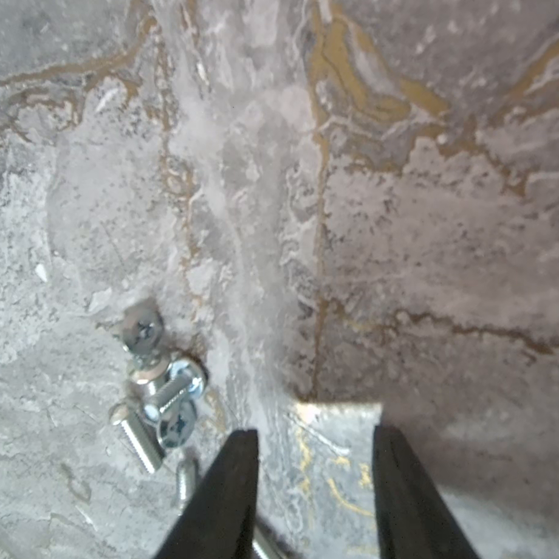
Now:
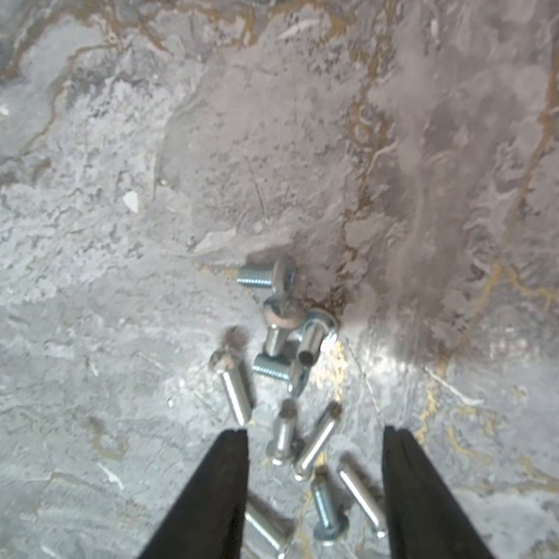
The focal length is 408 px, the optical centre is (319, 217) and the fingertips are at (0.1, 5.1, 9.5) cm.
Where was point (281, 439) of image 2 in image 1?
[183, 490]
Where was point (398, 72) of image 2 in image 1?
[186, 120]
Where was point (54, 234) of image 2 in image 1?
[4, 307]
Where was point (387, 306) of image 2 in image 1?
[240, 351]
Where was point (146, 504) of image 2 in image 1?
[115, 546]
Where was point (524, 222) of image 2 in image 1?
[332, 250]
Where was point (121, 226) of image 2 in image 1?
[40, 295]
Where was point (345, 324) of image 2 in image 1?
[211, 371]
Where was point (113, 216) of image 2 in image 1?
[34, 286]
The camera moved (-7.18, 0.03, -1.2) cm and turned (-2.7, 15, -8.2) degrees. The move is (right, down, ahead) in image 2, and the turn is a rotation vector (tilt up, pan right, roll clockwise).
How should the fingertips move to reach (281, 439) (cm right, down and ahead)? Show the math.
In image 1: (183, 490)
Lens distortion: small
Without the rotation = (183, 490) rotated by (2.7, -15, 8.2) degrees = (13, 468)
Parallax in x = 13 − 281 = -268 px
Pixels from centre = 13 − 319 = -306 px
Depth = (focal length × move right − pixels from centre × move ahead) / parallax = (408 × (-7.18) − (-306) × (-1.2)) / (-268) = (-2929.44 − 367.2) / (-268) = -3296.64 / (-268) = 12.3 cm
Right of the camera ≈ -1.1 cm
Down from the camera ≈ 6.3 cm
Offset = (right, down, depth) − fingertips = (-1.1, 6.3, 12.3) − (0.1, 5.1, 9.5) = (-1.2, 1.2, 2.8) cm
Is that point where the fingertips would close? no
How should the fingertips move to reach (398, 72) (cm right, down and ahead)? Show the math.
In image 1: (186, 120)
Lens distortion: small
Without the rotation = (186, 120) rotated by (2.7, -15, 8.2) degrees = (71, 56)
Parallax in x = 71 − 398 = -327 px
Pixels from centre = 71 − 319 = -248 px
Depth = (focal length × move right − pixels from centre × move ahead) / parallax = (408 × (-7.18) − (-248) × (-1.2)) / (-327) = (-2929.44 − 297.6) / (-327) = -3227.04 / (-327) = 9.9 cm
Right of the camera ≈ 1.9 cm
Down from the camera ≈ -3.3 cm
Offset = (right, down, depth) − fingertips = (1.9, -3.3, 9.9) − (0.1, 5.1, 9.5) = (1.8, -8.4, 0.4) cm
Is that point where the fingertips would close? no
